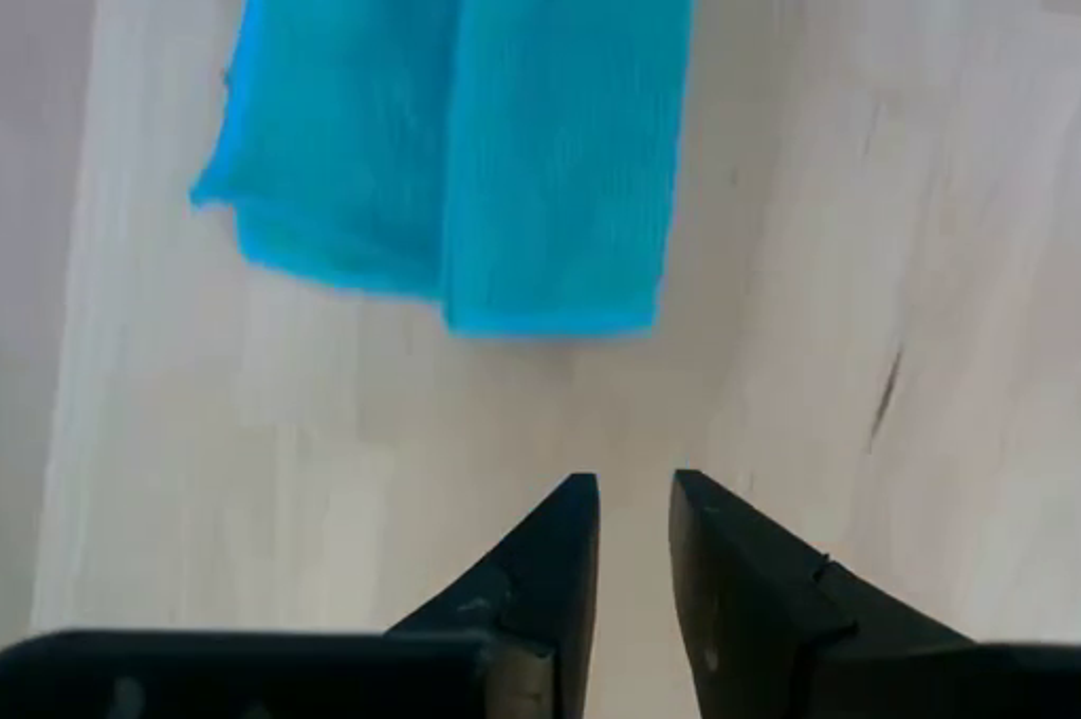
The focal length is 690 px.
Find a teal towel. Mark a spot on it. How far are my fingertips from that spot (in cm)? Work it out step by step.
Where the fingertips would meet: pixel (636, 507), depth ≈ 11.0 cm
Teal towel: pixel (443, 168), depth ≈ 19.0 cm
Ahead = object depth − fingertip depth = 19.0 − 11.0 = 8.0 cm
Right of the fingertips ≈ -4.6 cm
Down from the fingertips ≈ -8.0 cm
Total distance = √(ahead² + right² + down²) = √(8.0² + (-4.6)² + (-8.0)²) = 12.2 cm
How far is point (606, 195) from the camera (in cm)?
19.0
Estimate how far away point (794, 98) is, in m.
0.20
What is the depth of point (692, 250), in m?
0.20
